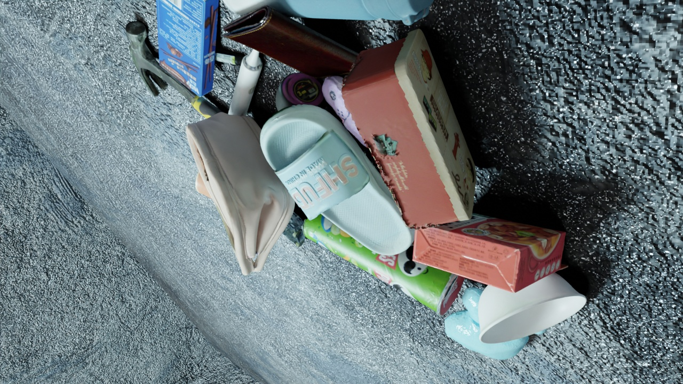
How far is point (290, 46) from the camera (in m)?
0.48
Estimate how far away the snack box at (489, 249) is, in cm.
50.2
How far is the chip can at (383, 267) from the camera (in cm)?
69.1
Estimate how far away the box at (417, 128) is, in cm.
45.8
